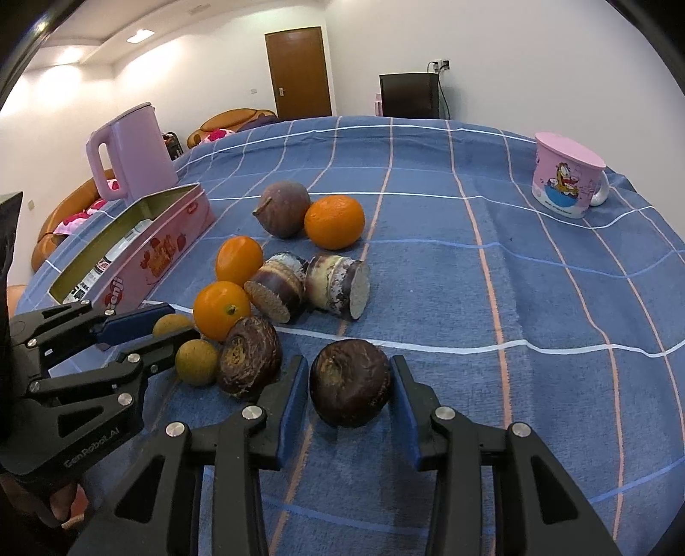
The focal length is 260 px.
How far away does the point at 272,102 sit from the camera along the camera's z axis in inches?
126.86

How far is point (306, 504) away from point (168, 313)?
0.14 m

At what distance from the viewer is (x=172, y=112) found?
105.75 inches

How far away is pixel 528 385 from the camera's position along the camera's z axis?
10.0 centimetres

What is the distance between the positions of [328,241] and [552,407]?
18.0 cm

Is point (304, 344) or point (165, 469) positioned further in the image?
point (304, 344)

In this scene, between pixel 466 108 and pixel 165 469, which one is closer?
pixel 165 469

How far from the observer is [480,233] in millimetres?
192

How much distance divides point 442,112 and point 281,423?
1.75 meters

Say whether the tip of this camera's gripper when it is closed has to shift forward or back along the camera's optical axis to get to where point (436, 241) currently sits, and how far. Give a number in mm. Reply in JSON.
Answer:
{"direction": "forward", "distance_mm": 64}

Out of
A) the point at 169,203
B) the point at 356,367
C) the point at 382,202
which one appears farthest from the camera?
the point at 169,203

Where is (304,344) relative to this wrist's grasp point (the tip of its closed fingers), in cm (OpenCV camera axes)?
(-2.4, -0.9, 1.2)

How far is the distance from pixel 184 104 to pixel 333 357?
467.1 centimetres

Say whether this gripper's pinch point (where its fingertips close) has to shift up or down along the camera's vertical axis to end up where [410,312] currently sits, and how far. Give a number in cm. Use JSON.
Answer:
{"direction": "up", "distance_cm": 2.6}

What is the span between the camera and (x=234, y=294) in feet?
0.43

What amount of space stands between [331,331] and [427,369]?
56 mm

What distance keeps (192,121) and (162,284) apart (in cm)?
445.6

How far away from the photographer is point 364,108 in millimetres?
2530

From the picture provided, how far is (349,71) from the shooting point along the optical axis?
246.9 cm

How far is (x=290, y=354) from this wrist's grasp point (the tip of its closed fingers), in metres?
0.03

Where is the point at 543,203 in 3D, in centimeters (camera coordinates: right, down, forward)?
(24.3, -11.2, 24.2)

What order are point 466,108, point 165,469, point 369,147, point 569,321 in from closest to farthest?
point 165,469
point 569,321
point 369,147
point 466,108

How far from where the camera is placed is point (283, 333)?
0.15 m

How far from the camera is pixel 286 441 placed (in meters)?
0.07

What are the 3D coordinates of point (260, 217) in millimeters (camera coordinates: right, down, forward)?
(-69, -62, 199)

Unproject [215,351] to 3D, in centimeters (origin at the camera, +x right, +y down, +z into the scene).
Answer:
(-7.1, 3.1, 12.9)

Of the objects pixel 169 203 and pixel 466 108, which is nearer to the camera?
pixel 169 203
